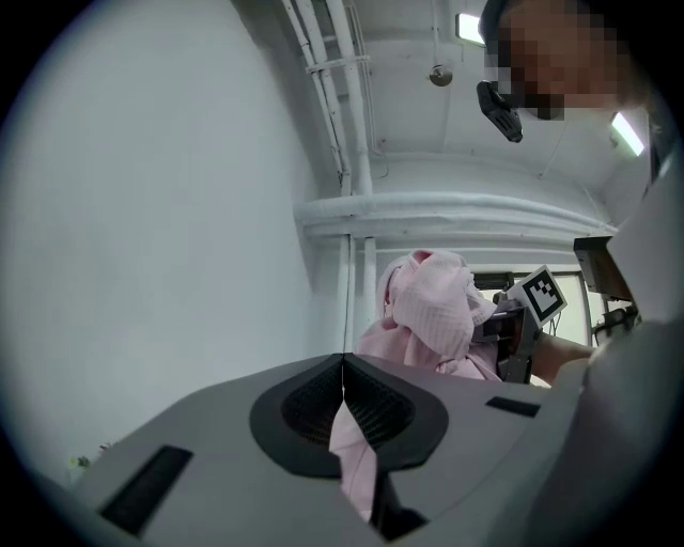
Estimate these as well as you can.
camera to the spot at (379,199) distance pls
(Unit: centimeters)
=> 94.6
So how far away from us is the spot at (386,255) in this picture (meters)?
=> 1.412
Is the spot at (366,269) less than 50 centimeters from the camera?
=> no
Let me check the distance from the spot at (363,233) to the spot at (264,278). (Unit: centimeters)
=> 77.6
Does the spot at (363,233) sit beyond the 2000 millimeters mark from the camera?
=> no
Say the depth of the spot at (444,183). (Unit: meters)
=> 1.394
